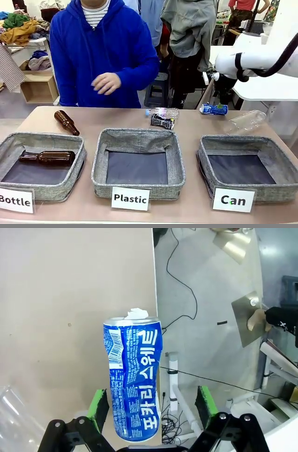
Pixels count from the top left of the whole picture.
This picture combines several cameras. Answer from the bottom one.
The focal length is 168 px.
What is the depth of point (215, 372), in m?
1.23
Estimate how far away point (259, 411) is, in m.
1.19
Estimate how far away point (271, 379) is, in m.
1.35
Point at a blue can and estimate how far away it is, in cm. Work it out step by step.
Location: (133, 387)
Endpoints: (109, 377), (157, 373)
Size in pixels = √((157 - 109)² + (377 - 373)²) = 48 px
Real size ≈ 4.4 cm
Depth = focal length × real size / size in pixels = 168 × 4.4 / 48 = 15.4 cm
